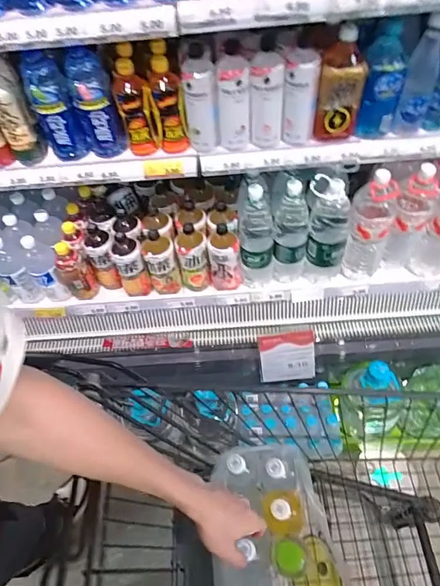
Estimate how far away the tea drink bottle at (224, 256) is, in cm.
107.7
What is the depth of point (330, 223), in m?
1.000
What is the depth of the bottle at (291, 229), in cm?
105.2
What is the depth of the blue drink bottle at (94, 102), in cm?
85.0
